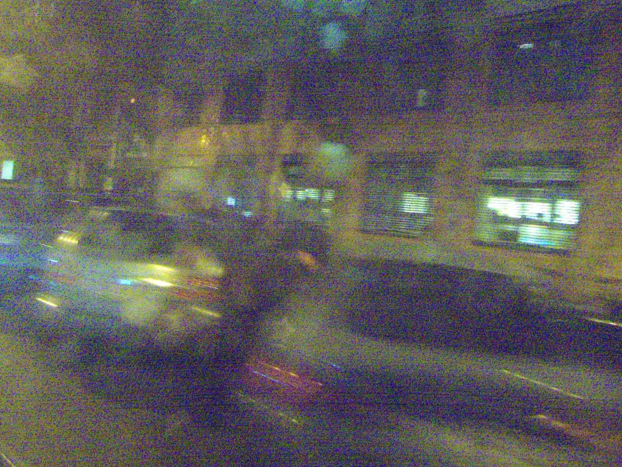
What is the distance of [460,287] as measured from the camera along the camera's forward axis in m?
1.94

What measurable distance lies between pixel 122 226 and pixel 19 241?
4.98ft

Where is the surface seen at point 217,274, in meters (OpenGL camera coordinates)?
(-0.82, -0.35, -3.46)

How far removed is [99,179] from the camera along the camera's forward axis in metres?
22.6

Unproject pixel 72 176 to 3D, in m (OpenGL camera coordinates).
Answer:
(-14.15, 3.26, -23.74)

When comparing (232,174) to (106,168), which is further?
(106,168)

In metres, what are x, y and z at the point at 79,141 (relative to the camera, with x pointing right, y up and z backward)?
(-13.50, 5.17, -23.41)

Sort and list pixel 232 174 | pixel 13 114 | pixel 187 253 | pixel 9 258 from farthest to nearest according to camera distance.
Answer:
pixel 13 114 → pixel 232 174 → pixel 9 258 → pixel 187 253

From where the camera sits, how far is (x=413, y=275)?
2162 mm

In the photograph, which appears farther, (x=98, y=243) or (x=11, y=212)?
(x=11, y=212)

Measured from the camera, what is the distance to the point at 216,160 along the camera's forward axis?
1683cm

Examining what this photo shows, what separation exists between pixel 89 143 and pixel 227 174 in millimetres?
11514

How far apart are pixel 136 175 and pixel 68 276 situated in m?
16.9

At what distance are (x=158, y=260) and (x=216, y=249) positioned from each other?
50cm

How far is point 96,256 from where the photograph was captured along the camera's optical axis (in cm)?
345

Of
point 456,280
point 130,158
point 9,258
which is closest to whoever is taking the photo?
point 456,280

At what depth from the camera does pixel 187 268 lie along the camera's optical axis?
338 cm

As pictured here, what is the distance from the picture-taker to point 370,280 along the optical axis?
6.90 ft

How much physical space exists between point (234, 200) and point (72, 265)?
41.6ft

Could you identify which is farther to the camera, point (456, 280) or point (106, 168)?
point (106, 168)

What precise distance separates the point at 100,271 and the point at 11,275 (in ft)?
6.95

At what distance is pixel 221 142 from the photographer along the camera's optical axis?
54.6ft

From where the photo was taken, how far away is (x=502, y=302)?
1769 millimetres
